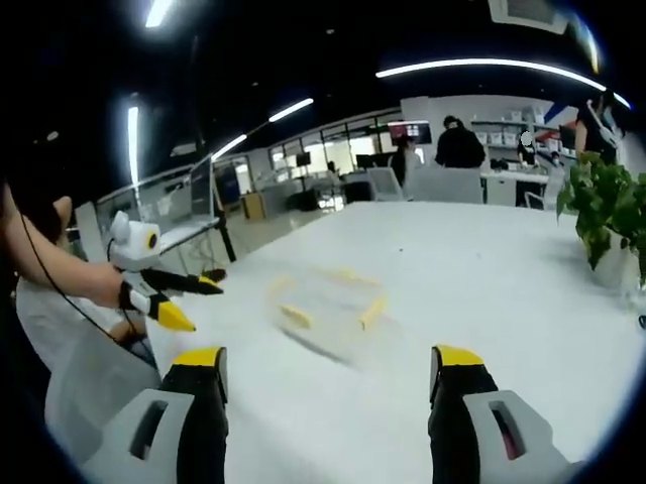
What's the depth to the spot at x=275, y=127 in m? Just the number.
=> 5.42
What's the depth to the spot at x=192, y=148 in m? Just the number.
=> 3.47
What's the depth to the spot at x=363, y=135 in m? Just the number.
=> 4.98
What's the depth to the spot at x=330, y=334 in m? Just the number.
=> 0.32
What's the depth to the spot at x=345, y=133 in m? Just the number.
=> 5.13
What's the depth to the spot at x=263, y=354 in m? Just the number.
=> 0.30
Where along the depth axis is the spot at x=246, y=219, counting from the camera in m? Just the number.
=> 5.24
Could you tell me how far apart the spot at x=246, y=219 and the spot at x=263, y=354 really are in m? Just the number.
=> 5.40
